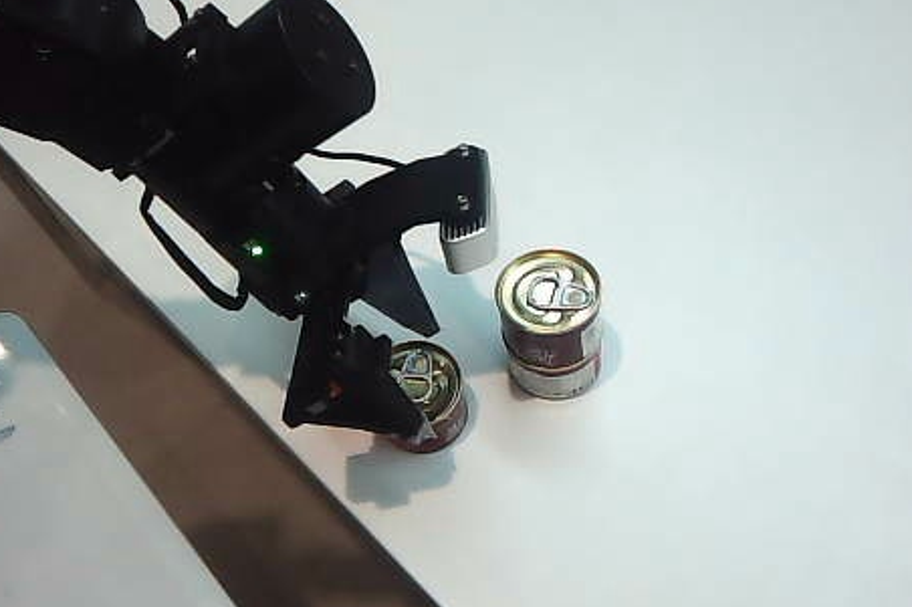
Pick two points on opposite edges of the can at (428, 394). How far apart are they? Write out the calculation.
True span ≈ 6.1 cm
Endpoints: (428, 343), (428, 452)
Apparent span = 452 - 343 = 109 px
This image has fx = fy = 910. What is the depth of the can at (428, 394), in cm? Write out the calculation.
Depth = focal length × true span / apparent span = 910 × 6.1 / 109 = 50.9 cm
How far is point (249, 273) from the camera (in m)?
0.446
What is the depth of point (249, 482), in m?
1.429
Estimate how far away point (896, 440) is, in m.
0.465
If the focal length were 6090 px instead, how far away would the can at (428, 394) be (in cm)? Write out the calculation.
Depth = focal length × true span / apparent span = 6090 × 6.1 / 109 = 340.8 cm
